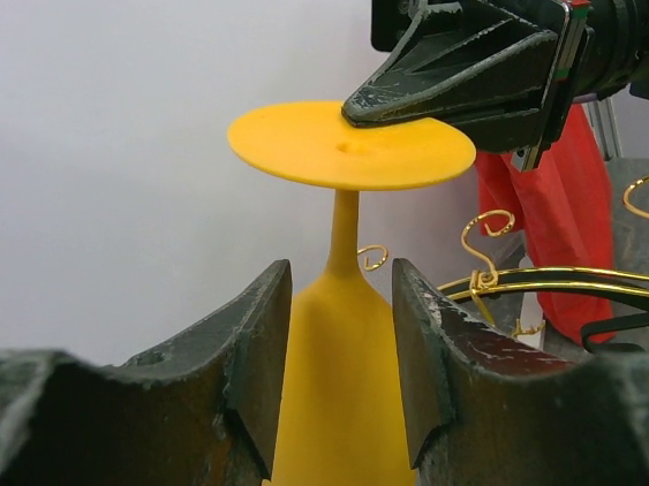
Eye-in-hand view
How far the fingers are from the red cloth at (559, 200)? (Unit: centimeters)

40

